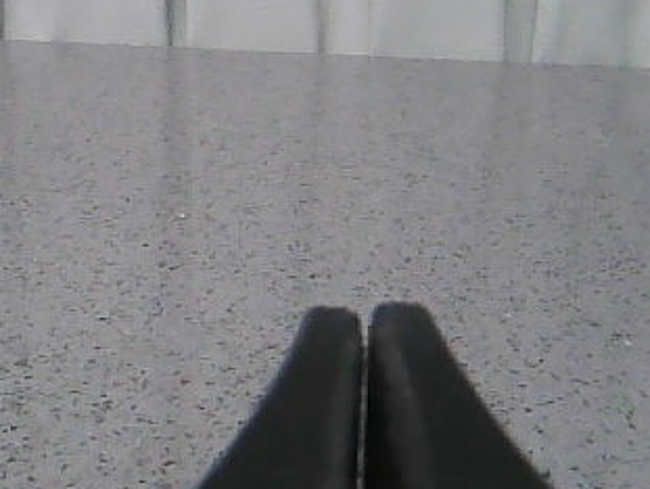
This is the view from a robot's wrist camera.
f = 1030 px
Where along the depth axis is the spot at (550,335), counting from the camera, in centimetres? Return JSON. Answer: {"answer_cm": 40.0}
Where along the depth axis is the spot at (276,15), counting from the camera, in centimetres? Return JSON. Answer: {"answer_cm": 76.2}
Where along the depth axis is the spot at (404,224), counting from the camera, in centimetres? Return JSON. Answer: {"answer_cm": 48.8}
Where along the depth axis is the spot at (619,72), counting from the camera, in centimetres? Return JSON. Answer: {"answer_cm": 74.4}
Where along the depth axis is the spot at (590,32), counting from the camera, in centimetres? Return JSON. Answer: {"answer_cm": 75.2}
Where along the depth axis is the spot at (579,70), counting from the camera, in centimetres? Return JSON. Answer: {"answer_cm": 74.7}
